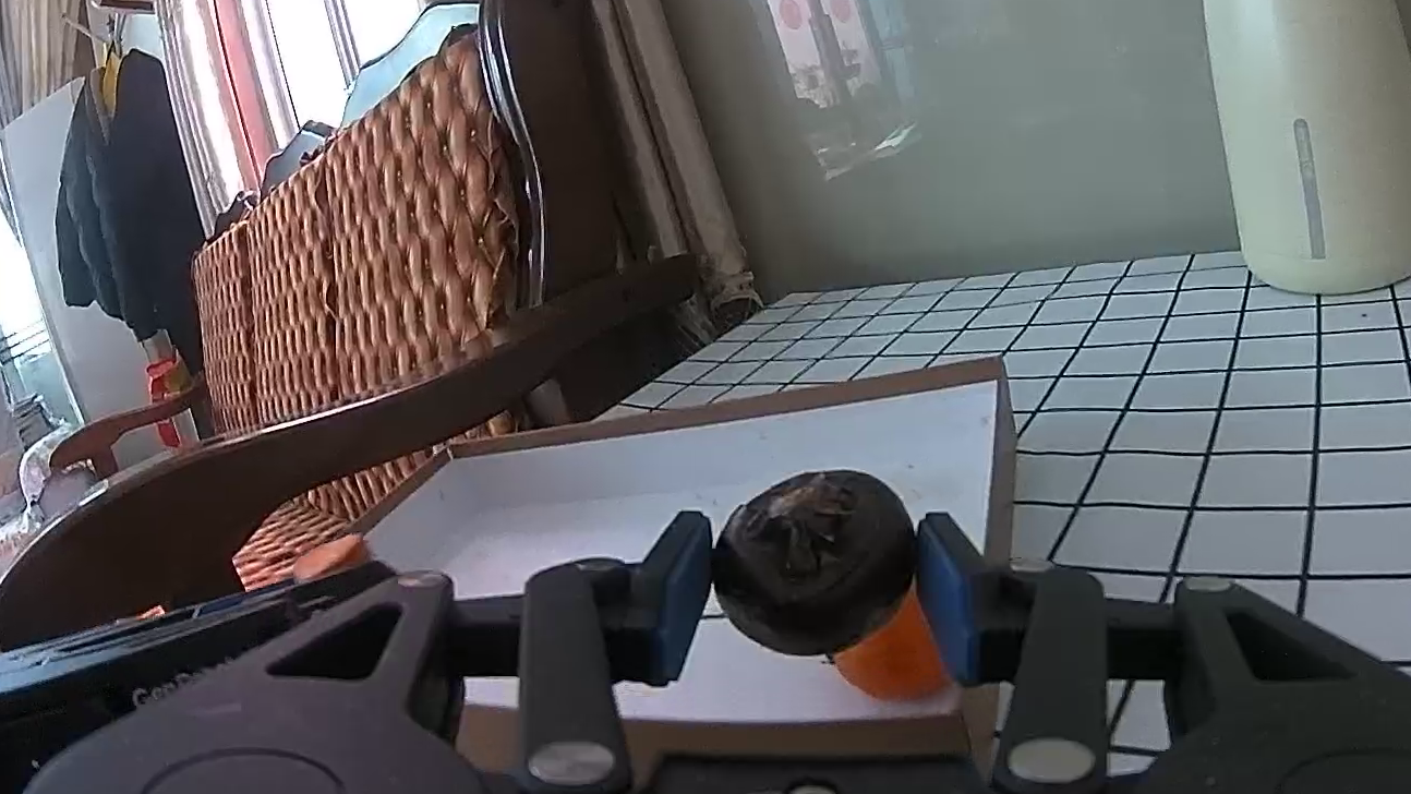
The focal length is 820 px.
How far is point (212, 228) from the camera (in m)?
1.639
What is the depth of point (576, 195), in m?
0.728
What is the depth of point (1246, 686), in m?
0.063
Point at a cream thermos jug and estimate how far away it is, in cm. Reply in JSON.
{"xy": [1310, 58], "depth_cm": 36.7}
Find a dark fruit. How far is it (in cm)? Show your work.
Position in the image: (812, 564)
Edges: (728, 616), (905, 510)
Size in pixels = sqrt((905 - 728)**2 + (616 - 510)**2) = 206 px
Actual size ~ 3.2 cm
Distance from the camera = focal length * actual size / size in pixels = 820 * 3.2 / 206 = 12.7 cm
